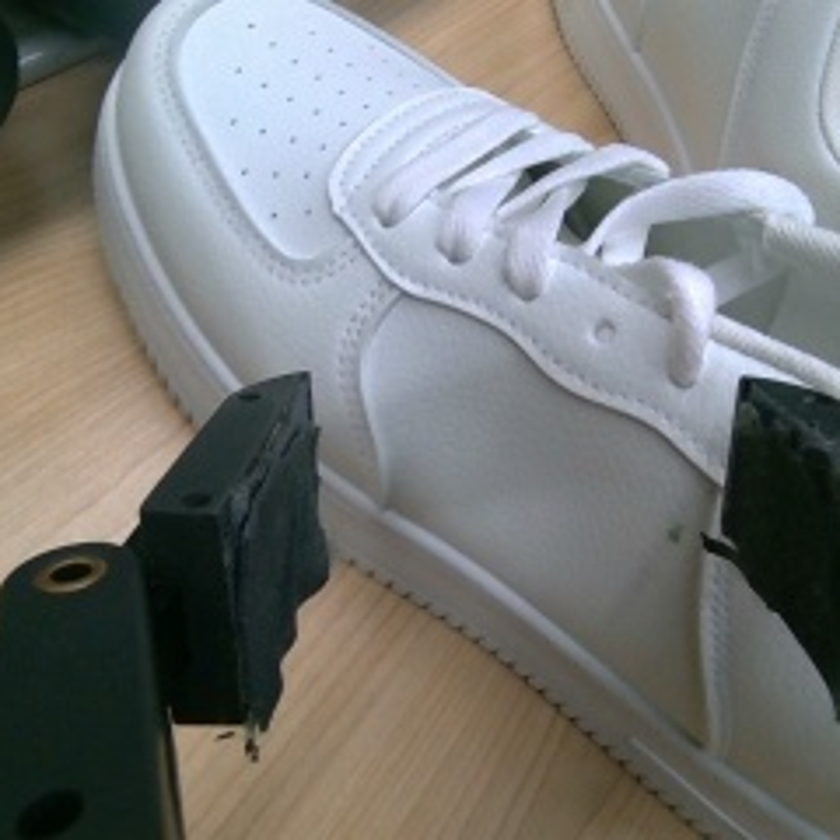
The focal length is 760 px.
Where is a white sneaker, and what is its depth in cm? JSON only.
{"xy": [351, 239], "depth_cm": 15.1}
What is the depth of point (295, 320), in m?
0.154
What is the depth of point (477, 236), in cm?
14.3
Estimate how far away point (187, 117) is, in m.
0.164
